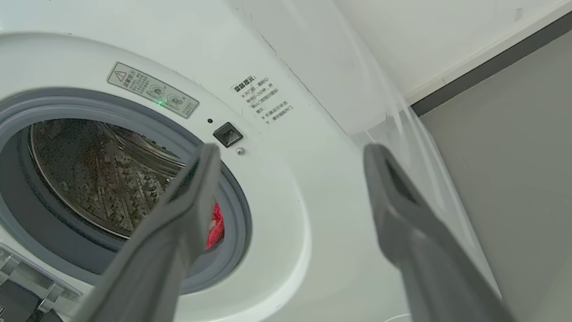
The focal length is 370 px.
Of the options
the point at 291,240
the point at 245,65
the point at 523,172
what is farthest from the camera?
the point at 523,172

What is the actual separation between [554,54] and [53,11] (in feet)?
3.121

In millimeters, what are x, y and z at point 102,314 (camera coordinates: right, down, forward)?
(-32, 26, 64)

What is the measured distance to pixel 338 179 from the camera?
1.185 ft

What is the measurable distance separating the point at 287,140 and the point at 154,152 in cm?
66.3

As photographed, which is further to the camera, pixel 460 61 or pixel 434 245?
pixel 460 61

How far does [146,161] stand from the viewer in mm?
905

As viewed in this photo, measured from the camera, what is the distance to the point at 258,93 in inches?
12.15

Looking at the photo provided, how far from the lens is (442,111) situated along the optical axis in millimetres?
941

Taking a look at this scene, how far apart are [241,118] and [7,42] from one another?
21.8 cm

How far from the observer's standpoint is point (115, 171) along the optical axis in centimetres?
77.0

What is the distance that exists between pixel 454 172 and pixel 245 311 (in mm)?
517

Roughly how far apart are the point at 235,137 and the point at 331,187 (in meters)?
0.108

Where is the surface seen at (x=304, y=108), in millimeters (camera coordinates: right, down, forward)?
(16, -46, 315)

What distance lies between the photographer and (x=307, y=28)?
0.416 m

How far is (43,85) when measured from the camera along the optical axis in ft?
1.128

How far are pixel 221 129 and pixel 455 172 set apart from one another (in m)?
0.602

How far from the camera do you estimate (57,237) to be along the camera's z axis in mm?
533

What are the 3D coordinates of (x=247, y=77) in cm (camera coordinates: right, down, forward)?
(-3.3, -6.9, 30.0)

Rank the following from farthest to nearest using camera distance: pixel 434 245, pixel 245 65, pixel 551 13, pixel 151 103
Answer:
1. pixel 551 13
2. pixel 151 103
3. pixel 245 65
4. pixel 434 245

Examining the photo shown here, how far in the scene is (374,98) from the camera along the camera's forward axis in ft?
1.753

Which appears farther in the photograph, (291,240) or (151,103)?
(291,240)

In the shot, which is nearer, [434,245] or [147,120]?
[434,245]
